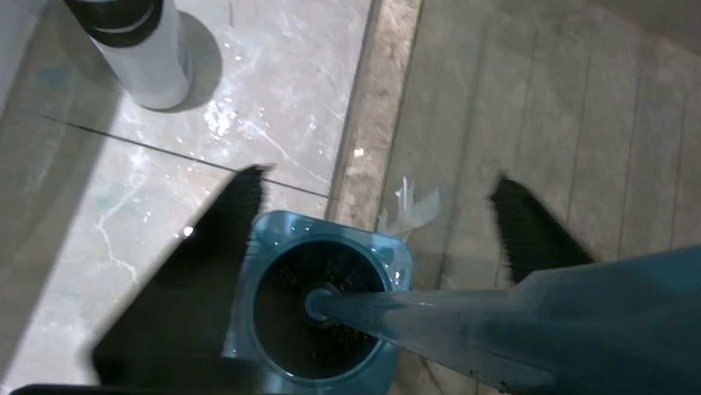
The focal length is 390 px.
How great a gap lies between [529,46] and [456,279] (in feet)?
0.953

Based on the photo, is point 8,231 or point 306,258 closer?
point 306,258

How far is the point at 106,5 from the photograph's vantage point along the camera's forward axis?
0.211 metres

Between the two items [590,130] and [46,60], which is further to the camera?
[590,130]

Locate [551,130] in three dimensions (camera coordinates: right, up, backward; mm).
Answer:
(242, 80, -459)

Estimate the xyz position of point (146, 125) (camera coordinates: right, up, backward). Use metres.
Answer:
(-0.200, 0.071, -0.371)

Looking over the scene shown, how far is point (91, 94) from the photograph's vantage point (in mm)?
362

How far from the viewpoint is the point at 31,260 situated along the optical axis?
333 mm

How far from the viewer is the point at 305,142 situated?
406 mm

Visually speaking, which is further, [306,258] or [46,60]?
[46,60]

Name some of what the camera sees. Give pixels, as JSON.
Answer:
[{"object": "toilet brush", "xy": [436, 327]}]

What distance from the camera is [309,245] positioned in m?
0.216

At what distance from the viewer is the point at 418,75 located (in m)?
0.403

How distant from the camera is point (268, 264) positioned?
209 mm

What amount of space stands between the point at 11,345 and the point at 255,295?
10.91 inches

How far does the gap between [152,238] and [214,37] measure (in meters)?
0.215

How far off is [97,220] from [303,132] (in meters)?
0.216

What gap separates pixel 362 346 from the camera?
210 mm
